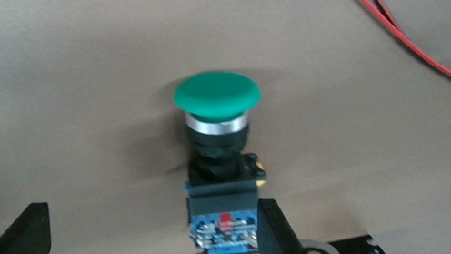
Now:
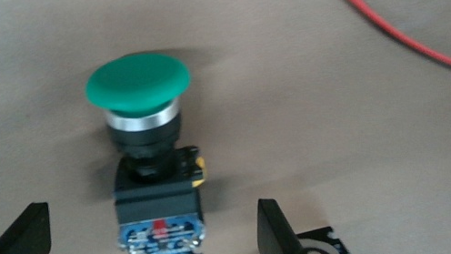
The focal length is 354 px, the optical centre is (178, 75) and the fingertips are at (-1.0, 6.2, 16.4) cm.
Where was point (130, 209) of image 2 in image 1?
[201, 203]
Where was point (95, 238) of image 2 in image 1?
[166, 227]
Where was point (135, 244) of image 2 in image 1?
[202, 234]
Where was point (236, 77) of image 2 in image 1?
[294, 95]
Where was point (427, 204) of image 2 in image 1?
out of view
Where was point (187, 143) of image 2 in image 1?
[251, 149]
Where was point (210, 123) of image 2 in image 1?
[269, 133]
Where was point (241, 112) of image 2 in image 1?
[296, 124]
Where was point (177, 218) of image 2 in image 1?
[241, 213]
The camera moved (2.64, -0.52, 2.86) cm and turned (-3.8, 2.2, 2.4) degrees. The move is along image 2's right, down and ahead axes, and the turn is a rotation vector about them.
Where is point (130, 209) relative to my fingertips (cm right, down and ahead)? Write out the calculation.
Same point in image 1: (201, 203)
Lens distortion: small
Without the rotation = (201, 203) rotated by (3.8, -2.2, -2.4) degrees = (192, 176)
Shift in x = 192 - 130 = 62 px
Pixels from centre = 192 - 178 = 14 px
Depth = (focal length * move right - pixels from centre * move ahead) / shift = (354 * 2.64 - 14 * 2.86) / 62 = (934.56 - 40.04) / 62 = 894.52 / 62 = 14.4 cm
Right of the camera = (x - centre x) * depth / focal length = (130 - 178) * 14.4 / 354 = -2.0 cm
Down from the camera = (y - centre y) * depth / focal length = (209 - 75) * 14.4 / 354 = 5.5 cm
From the fingertips = (right, down, depth) - fingertips = (-2.0, 5.5, 14.4) - (-1.0, 6.2, 16.4) = (-1.0, -0.7, -2.0) cm
Would closing now pinch that exact spot? yes
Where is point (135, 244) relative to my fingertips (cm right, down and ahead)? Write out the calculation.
Same point in image 1: (202, 234)
Lens distortion: small
Without the rotation = (202, 234) rotated by (3.8, -2.2, -2.4) degrees = (194, 205)
Shift in x = 194 - 135 = 59 px
Pixels from centre = 194 - 178 = 16 px
Depth = (focal length * move right - pixels from centre * move ahead) / shift = (354 * 2.64 - 16 * 2.86) / 59 = (934.56 - 45.76) / 59 = 888.8 / 59 = 15.1 cm
Right of the camera = (x - centre x) * depth / focal length = (135 - 178) * 15.1 / 354 = -1.8 cm
Down from the camera = (y - centre y) * depth / focal length = (244 - 75) * 15.1 / 354 = 7.2 cm
From the fingertips = (right, down, depth) - fingertips = (-1.8, 7.2, 15.1) - (-1.0, 6.2, 16.4) = (-0.8, 1.0, -1.3) cm
Would closing now pinch that exact spot? yes
